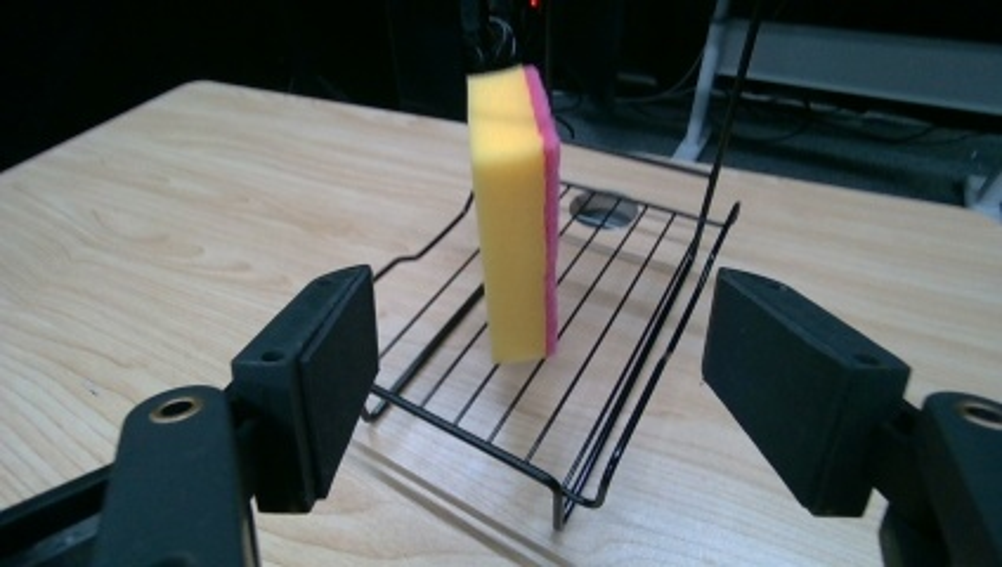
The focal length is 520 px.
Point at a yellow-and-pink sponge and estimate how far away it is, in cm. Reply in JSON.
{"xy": [518, 213], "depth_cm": 18.3}
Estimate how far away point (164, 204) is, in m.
0.43
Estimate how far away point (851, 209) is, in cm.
35.8
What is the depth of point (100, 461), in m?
0.26
